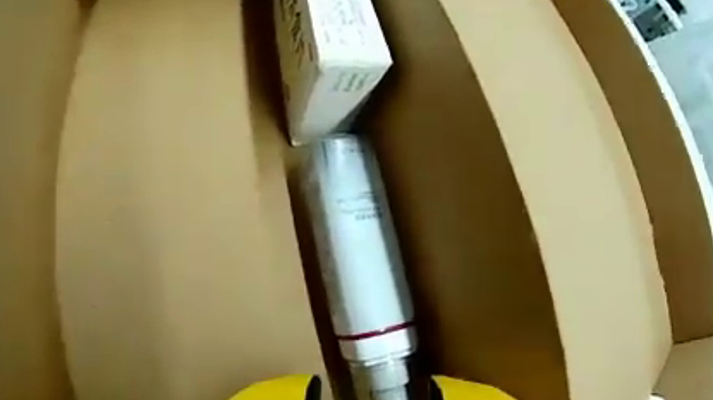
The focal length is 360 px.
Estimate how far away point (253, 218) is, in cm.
15.2
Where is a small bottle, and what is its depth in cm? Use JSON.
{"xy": [344, 191], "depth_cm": 13.9}
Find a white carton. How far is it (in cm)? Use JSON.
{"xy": [334, 50], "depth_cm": 11.4}
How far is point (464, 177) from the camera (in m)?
0.11
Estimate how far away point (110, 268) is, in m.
0.12
